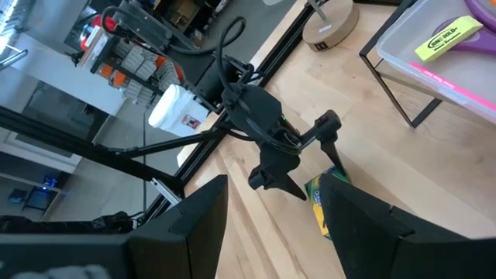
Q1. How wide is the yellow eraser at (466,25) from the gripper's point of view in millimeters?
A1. 20 millimetres

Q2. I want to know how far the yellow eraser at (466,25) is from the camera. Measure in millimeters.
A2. 226 millimetres

